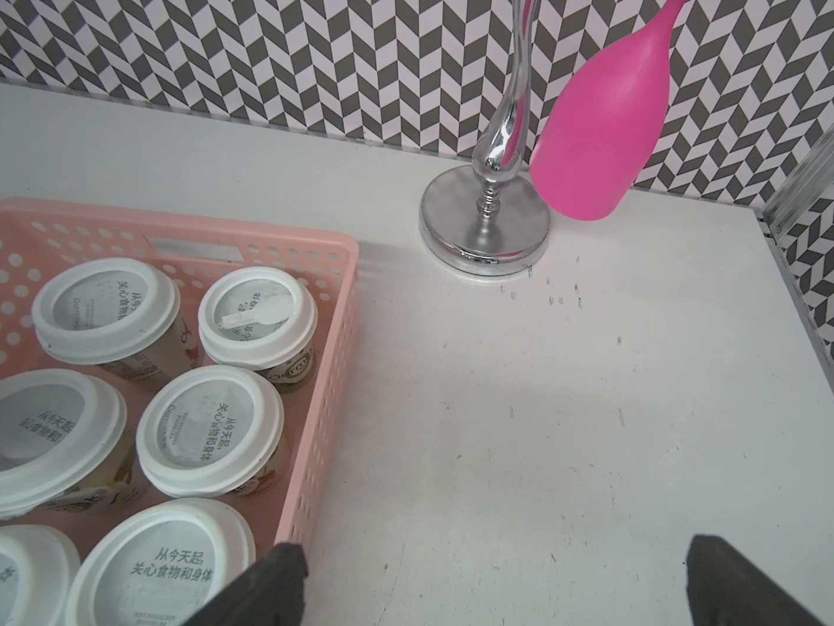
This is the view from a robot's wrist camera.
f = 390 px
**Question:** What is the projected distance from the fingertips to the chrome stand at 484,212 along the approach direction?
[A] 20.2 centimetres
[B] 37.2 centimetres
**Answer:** B

